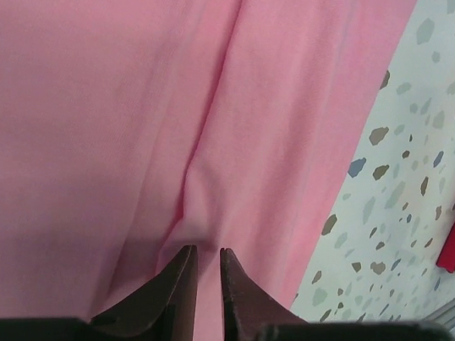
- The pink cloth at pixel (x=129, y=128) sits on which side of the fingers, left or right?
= left
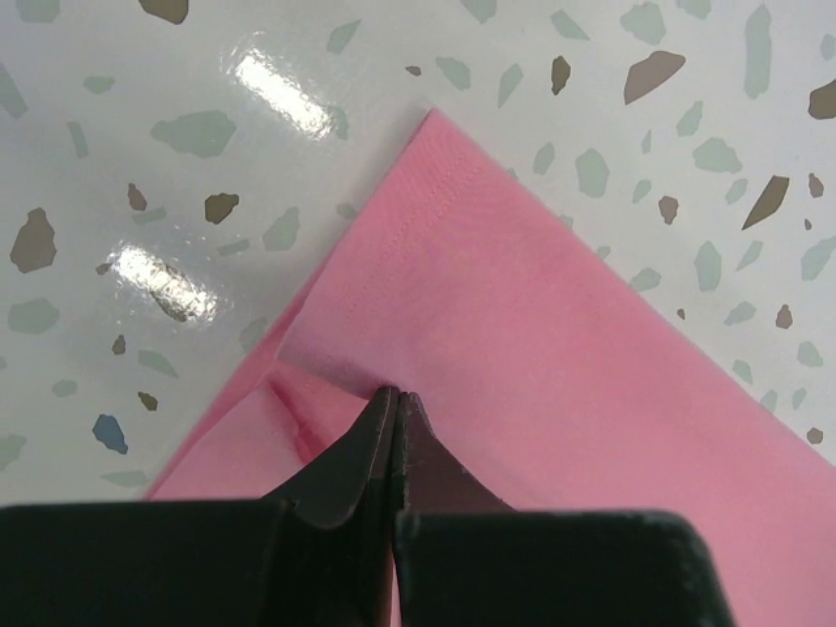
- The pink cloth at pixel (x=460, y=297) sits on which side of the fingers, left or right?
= right
